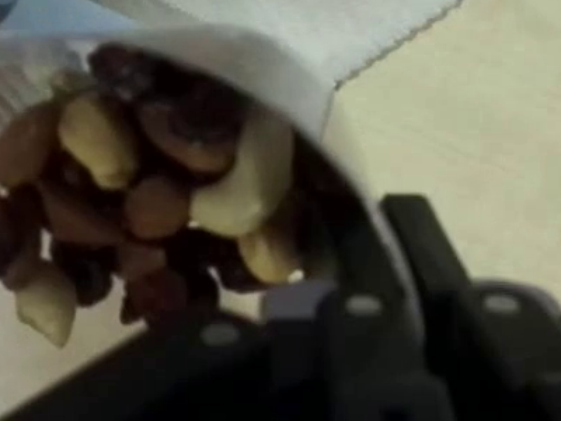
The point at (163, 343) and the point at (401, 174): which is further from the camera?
point at (401, 174)
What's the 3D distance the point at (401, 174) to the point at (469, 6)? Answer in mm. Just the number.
65
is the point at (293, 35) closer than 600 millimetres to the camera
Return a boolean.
True
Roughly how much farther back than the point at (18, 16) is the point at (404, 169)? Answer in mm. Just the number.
53
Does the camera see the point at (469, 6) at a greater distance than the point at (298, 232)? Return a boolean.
True
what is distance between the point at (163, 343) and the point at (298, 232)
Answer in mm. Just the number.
54
